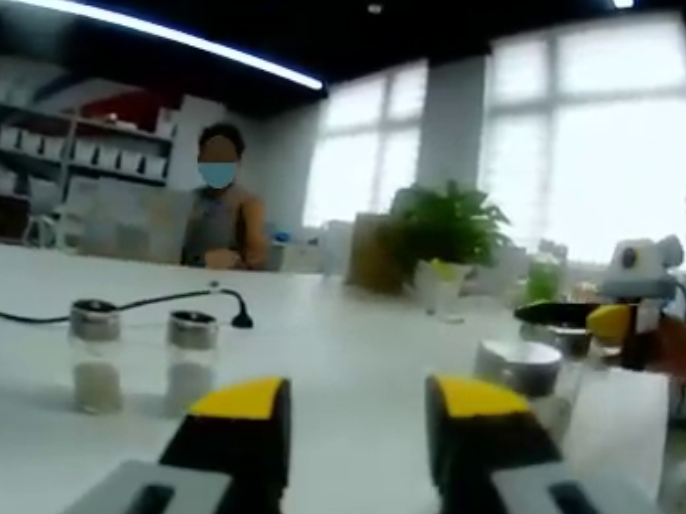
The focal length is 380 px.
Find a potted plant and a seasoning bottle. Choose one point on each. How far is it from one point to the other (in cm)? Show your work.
Potted plant: pixel (447, 233), depth: about 110.8 cm
Seasoning bottle: pixel (92, 335), depth: about 23.9 cm
Difference across the image: about 47.3 cm
Depth difference = 110.8 - 23.9 = 86.9 cm
Straight-line distance = sqrt(difference across the image^2 + depth difference^2) = sqrt(47.3^2 + 86.9^2) = 98.9 cm
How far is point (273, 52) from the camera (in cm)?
432.2
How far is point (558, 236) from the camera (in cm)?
237.7
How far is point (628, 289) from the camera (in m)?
0.329
